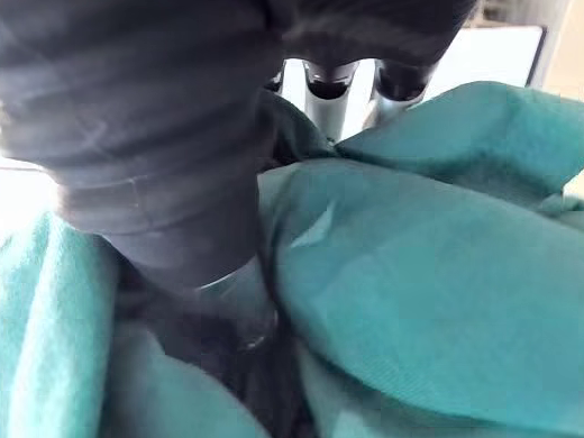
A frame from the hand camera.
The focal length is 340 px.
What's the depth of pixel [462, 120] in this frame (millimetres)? It's roughly 79 millimetres from the lens.
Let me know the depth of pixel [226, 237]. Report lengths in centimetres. The camera is 6.0 centimetres from pixel [226, 237].
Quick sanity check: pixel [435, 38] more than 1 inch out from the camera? Yes
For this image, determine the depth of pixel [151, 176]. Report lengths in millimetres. About 50 millimetres.
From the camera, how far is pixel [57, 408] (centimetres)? Around 4.9 centimetres.
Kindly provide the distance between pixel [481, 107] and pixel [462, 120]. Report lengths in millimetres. I get 4 millimetres.
